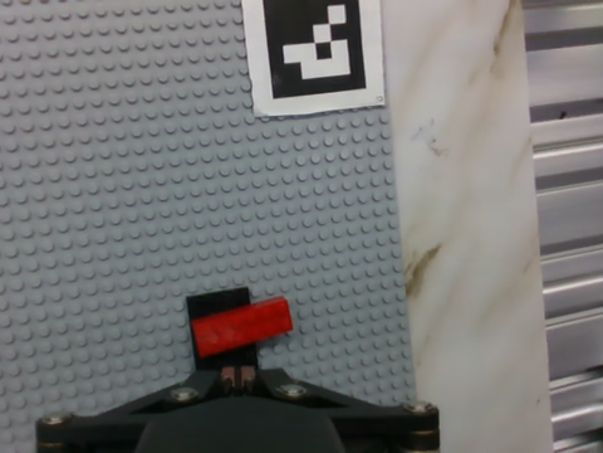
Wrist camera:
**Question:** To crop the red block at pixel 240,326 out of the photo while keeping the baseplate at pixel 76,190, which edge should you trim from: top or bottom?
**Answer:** Bottom

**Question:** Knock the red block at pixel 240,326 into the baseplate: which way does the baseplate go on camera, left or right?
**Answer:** Left

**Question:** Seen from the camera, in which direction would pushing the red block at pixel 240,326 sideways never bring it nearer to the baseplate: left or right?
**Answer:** Right

